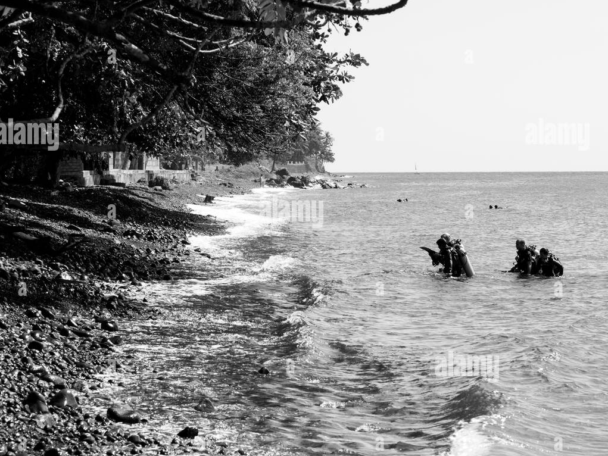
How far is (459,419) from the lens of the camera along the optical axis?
10.6 meters

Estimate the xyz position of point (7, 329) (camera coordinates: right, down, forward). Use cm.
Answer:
(-457, 156, 1103)

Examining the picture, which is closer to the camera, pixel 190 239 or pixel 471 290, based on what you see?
pixel 471 290

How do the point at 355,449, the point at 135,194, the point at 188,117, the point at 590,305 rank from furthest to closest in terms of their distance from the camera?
the point at 135,194
the point at 188,117
the point at 590,305
the point at 355,449

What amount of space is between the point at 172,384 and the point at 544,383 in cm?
675

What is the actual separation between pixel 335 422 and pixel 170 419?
229cm

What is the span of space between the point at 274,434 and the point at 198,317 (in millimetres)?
6920

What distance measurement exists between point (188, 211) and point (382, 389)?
110ft

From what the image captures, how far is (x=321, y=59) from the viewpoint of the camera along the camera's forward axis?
2574cm

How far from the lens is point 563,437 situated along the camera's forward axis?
407 inches

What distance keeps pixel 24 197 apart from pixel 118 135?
5.19 m

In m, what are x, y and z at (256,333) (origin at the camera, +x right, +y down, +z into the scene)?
(-1.01, 2.23, 15.19)

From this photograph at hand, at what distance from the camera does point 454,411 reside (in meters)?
11.1

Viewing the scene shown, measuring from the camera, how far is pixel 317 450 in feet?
29.2

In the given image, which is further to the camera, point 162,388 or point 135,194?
point 135,194

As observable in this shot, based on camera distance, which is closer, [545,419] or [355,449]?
[355,449]

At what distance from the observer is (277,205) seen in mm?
73137

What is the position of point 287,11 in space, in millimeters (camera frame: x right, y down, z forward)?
(-180, -2406, 8078)

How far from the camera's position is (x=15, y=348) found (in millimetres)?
10376

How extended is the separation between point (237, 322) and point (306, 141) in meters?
14.3

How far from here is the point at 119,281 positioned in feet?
60.6

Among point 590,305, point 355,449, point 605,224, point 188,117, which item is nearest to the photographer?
point 355,449

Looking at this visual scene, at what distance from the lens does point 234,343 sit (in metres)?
14.1
